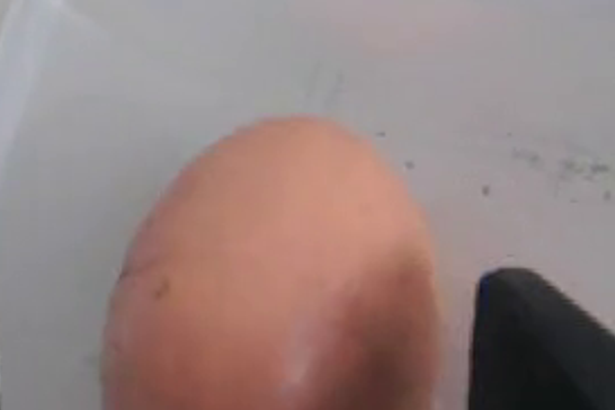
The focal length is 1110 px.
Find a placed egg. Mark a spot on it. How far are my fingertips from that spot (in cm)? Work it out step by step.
Where the fingertips would meet: pixel (228, 363), depth ≈ 12.0 cm
Placed egg: pixel (275, 330), depth ≈ 12.2 cm
Ahead = object depth - fingertip depth = 12.2 - 12.0 = 0.2 cm
Right of the fingertips ≈ 0.5 cm
Down from the fingertips ≈ -0.3 cm
Straight-line distance = √(ahead² + right² + down²) = √(0.2² + 0.5² + (-0.3)²) = 0.6 cm
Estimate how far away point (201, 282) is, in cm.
13.0
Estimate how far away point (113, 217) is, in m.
0.194
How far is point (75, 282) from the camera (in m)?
0.193
